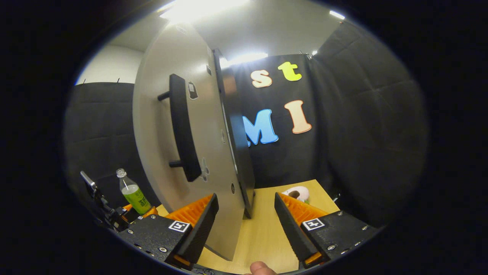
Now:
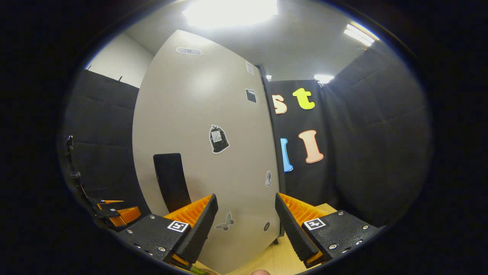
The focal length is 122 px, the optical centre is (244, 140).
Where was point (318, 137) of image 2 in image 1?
[305, 107]
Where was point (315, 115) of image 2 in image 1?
[302, 85]
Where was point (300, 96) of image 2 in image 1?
[285, 69]
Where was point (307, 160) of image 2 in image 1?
[294, 130]
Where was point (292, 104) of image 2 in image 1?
[278, 77]
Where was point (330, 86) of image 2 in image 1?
[316, 58]
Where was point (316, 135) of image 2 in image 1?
[303, 105]
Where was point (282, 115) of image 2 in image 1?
[267, 88]
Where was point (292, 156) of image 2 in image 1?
[277, 126]
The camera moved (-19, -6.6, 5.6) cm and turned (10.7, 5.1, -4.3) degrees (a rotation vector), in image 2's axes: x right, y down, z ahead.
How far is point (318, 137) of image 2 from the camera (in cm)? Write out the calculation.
In image 1: (305, 107)
Lens distortion: too large to triangulate
Depth ≈ 89.1 cm
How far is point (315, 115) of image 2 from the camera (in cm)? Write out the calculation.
In image 1: (302, 85)
Lens distortion: too large to triangulate
Depth ≈ 95.4 cm
